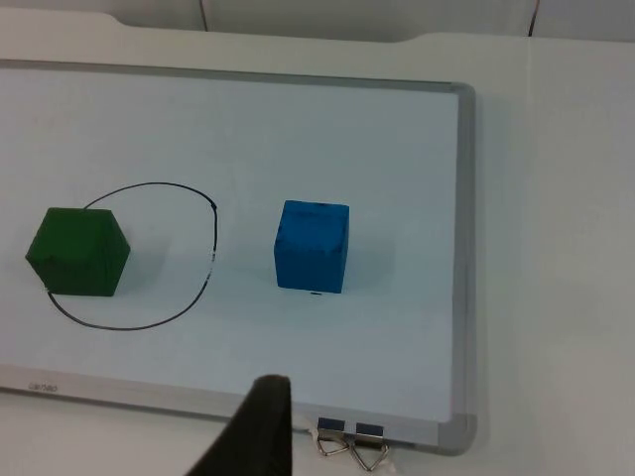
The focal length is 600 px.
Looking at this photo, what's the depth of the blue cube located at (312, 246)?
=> 43.5 centimeters.
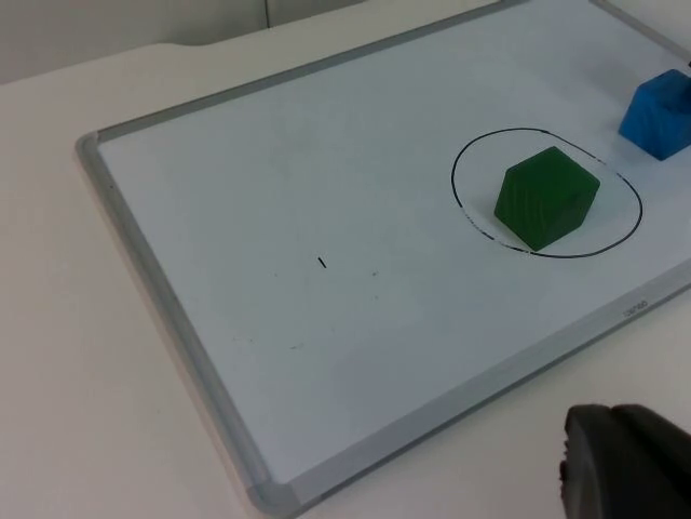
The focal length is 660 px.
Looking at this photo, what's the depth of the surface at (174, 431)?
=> 41.5 centimeters.
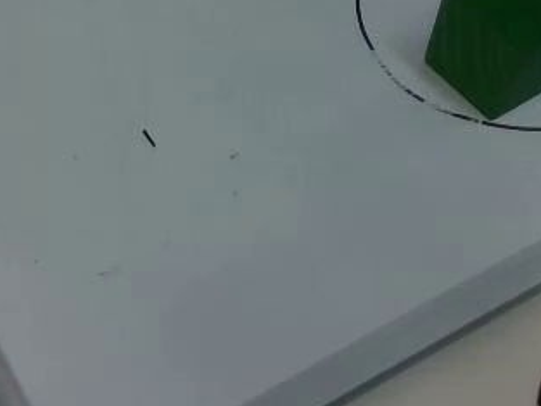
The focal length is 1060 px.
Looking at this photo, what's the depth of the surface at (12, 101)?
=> 50.9 centimeters.
